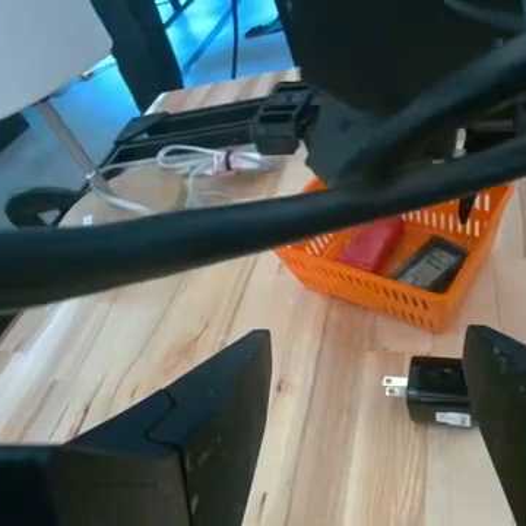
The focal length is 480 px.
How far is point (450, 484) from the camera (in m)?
0.255
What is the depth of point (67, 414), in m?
0.360
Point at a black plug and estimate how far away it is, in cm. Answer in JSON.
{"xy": [436, 393], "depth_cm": 26.1}
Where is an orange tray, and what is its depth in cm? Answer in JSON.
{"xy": [387, 285], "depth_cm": 29.5}
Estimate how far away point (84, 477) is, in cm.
3.8
